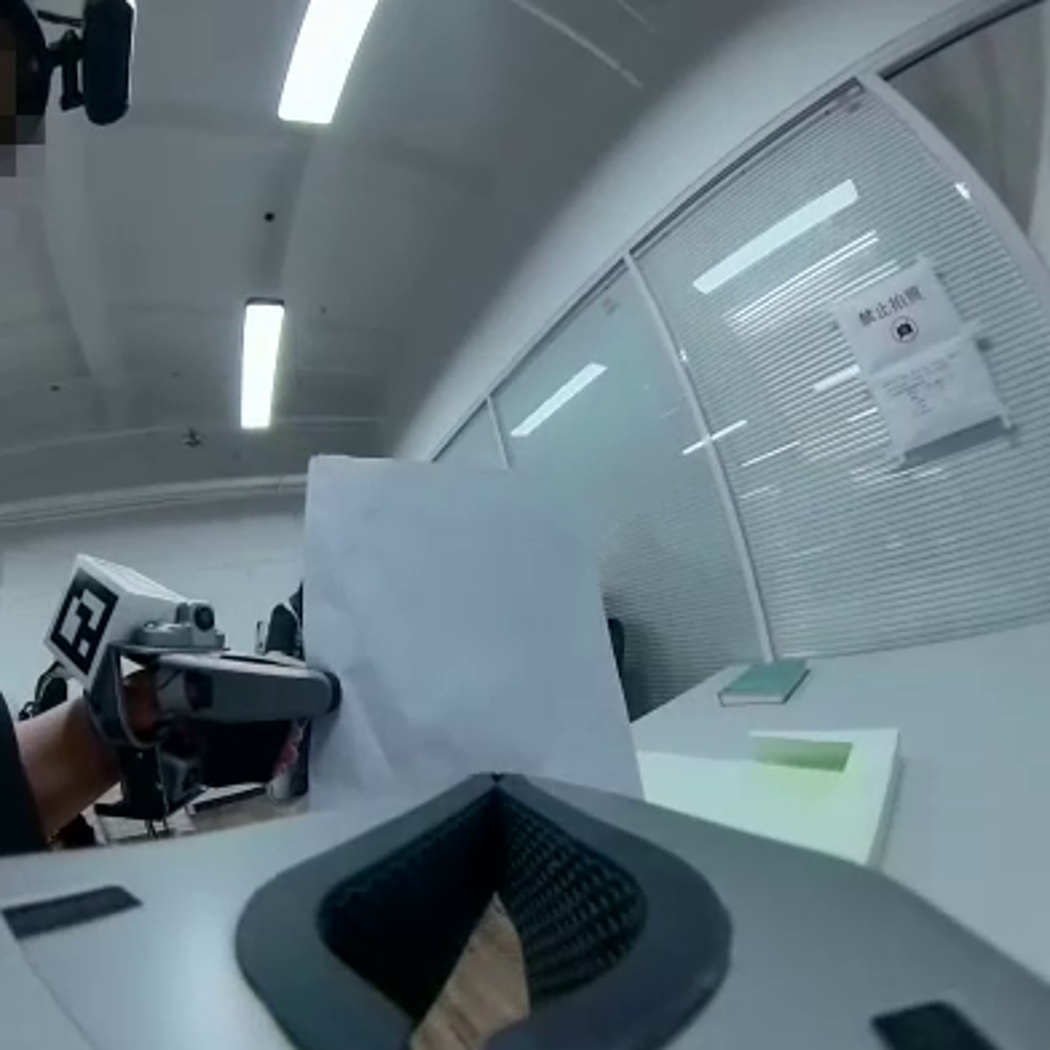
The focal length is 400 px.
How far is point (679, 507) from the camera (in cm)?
145.2
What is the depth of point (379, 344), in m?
3.265
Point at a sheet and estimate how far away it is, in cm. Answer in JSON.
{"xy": [445, 617], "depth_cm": 24.2}
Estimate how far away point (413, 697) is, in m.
0.230
